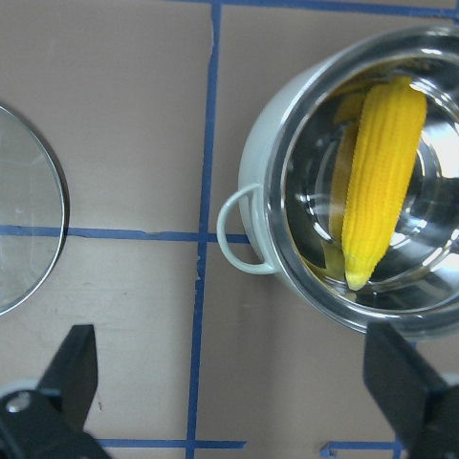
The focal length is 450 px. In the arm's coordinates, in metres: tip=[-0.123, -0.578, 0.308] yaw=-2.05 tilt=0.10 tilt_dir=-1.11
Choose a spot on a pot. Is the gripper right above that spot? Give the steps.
Pot: pixel (430, 287)
Spot straight below the gripper: (197, 229)
Error right in the picture ≈ 0.201 m
Error up in the picture ≈ -0.044 m
Picture right, in the arm's axes = (cos(yaw), sin(yaw)) = (cos(-2.05), sin(-2.05)) = (-0.461, -0.887)
Picture up, in the arm's axes = (-sin(yaw), cos(yaw)) = (0.887, -0.461)
Move = error right × picture right + error up × picture up = 0.201 × (-0.461, -0.887) + (-0.044) × (0.887, -0.461) = (-0.132, -0.158) m
Target = tip + move = (-0.123, -0.578) + (-0.132, -0.158) = (-0.255, -0.736) m
Distance to move = √((-0.132)² + (-0.158)²) = 0.206 m
Lined up (within 0.02 m)? 0.206 ≥ 0.02, so no
